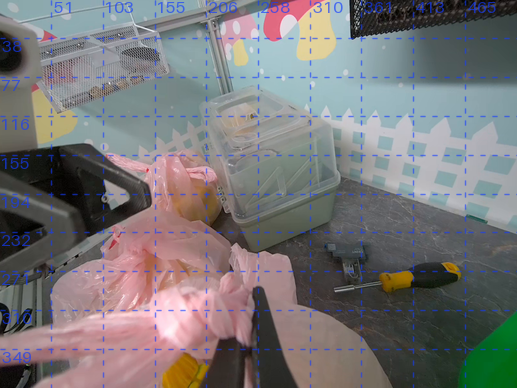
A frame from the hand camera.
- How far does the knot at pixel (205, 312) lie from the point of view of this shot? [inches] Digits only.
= 2.4
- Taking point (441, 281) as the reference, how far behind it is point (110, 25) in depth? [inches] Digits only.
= 6.5
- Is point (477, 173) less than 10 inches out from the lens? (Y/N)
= N
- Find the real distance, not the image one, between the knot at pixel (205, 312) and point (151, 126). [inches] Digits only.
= 28.3
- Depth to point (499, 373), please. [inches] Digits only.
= 8.4
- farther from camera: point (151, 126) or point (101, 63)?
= point (151, 126)
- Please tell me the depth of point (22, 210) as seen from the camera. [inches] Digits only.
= 3.8
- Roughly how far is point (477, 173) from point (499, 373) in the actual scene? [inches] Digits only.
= 13.8
